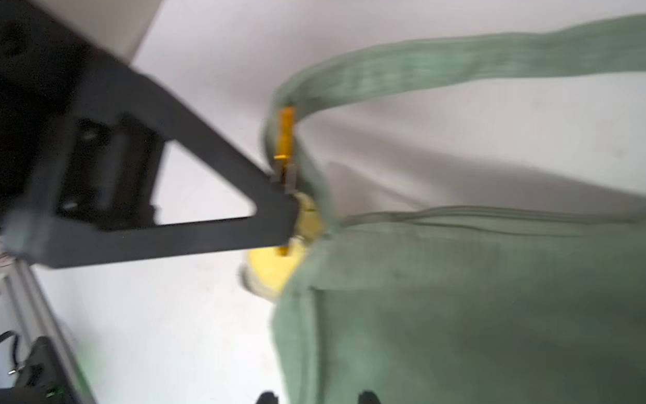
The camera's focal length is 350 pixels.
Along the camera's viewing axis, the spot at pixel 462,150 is 21.7 cm out.
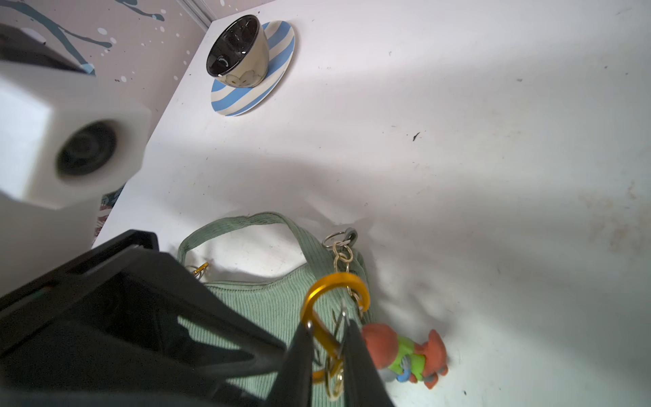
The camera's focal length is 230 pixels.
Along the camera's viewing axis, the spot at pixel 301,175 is 29.8 cm out.
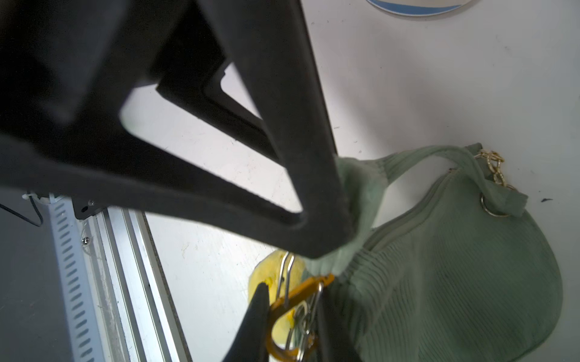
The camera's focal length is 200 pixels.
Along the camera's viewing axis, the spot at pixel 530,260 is 19.0 cm out.
